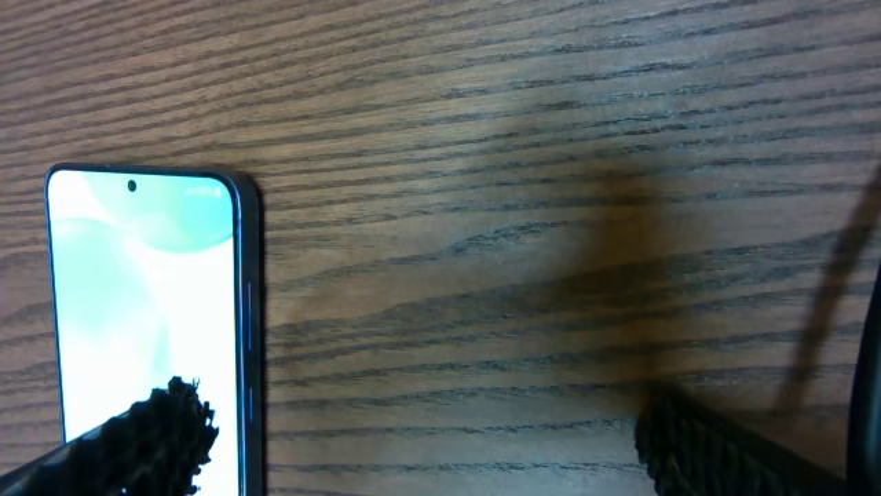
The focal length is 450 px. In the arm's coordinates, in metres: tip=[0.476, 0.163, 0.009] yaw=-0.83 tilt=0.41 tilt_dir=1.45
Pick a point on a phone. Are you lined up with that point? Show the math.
Phone: at (154, 228)
Spot straight below the gripper: (454, 378)
Offset right in the picture ≈ -0.085 m
Offset up in the picture ≈ 0.036 m
Picture right, in the arm's axes = (cos(yaw), sin(yaw)) = (cos(-0.83), sin(-0.83)) = (0.675, -0.738)
Picture up, in the arm's axes = (-sin(yaw), cos(yaw)) = (0.738, 0.675)
Move = offset right × picture right + offset up × picture up = -0.085 × (0.675, -0.738) + 0.036 × (0.738, 0.675) = (-0.031, 0.087) m
Goal = tip + move = (0.476, 0.163) + (-0.031, 0.087) = (0.445, 0.250) m
Distance to move = √((-0.031)² + 0.087²) = 0.092 m
Lined up (within 0.02 m)? 0.092 ≥ 0.02, so no
